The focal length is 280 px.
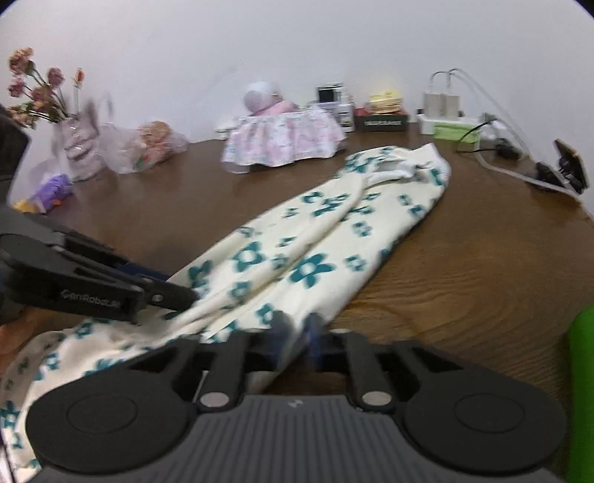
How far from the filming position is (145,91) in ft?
2.075

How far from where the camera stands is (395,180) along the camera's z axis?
0.250 m

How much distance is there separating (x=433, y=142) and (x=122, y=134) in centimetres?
70.4

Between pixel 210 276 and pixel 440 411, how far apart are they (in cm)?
19.2

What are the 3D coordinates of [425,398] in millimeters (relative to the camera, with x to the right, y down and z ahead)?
(30, 34, 53)

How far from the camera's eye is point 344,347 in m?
0.092

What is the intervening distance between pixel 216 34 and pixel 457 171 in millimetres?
631

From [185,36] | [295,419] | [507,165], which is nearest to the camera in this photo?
[295,419]

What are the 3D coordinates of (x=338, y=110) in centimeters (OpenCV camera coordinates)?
(8.2, -28.7, 51.0)

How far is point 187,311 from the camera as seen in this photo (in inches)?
7.00

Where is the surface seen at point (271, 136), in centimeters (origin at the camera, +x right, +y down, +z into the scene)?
(-4.2, -18.0, 40.5)

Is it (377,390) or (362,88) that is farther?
(362,88)

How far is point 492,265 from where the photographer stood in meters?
0.187

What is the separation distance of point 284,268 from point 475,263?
154 millimetres

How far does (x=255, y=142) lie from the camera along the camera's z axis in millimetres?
399

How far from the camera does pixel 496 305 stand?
0.520 feet

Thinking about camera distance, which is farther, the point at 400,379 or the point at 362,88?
the point at 362,88

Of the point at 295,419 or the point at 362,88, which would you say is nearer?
the point at 295,419

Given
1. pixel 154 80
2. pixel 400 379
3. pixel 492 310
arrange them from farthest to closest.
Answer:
pixel 154 80 > pixel 492 310 > pixel 400 379

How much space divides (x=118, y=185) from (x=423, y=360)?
2.262 ft

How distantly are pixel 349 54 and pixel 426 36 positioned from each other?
187 millimetres

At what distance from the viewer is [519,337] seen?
13.3 centimetres

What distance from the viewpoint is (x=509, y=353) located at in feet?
0.419
